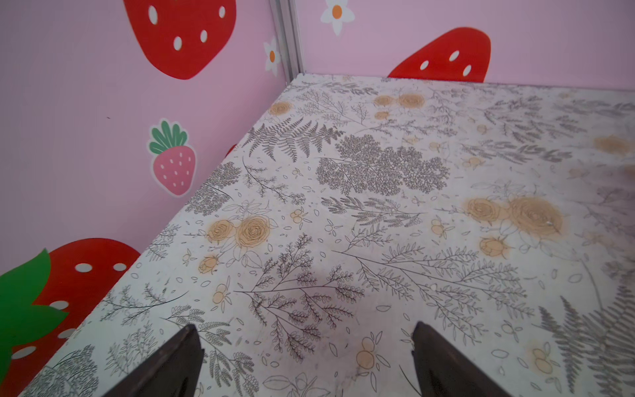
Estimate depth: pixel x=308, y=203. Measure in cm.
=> 25.7 cm
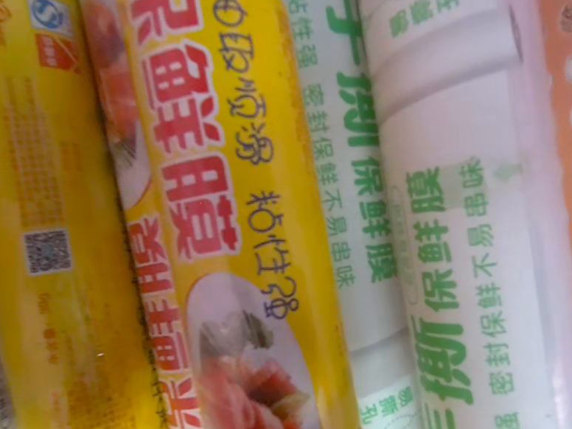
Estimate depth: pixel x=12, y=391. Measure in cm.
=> 14.2 cm
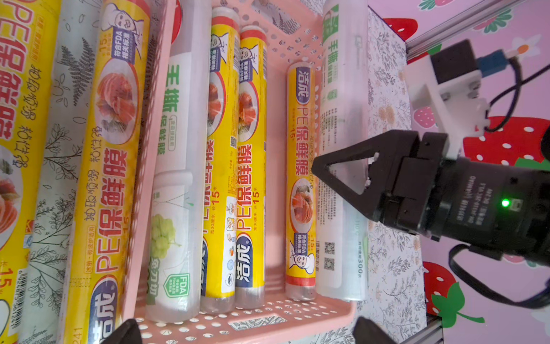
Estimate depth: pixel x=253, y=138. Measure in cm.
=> 27.0 cm
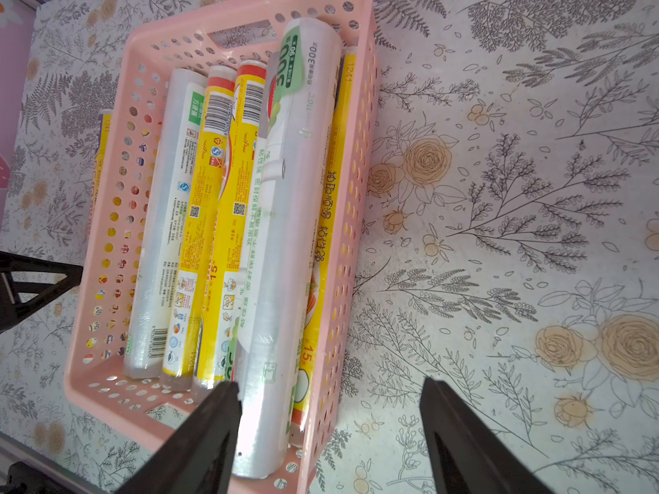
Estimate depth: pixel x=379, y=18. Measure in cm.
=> 27.1 cm
